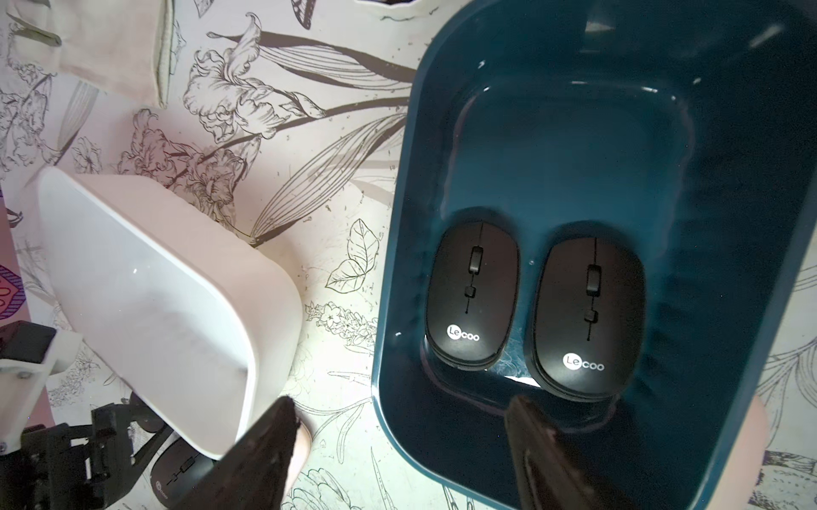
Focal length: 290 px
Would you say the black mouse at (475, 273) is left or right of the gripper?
Right.
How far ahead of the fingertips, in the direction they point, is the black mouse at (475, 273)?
Approx. 10.0 cm.
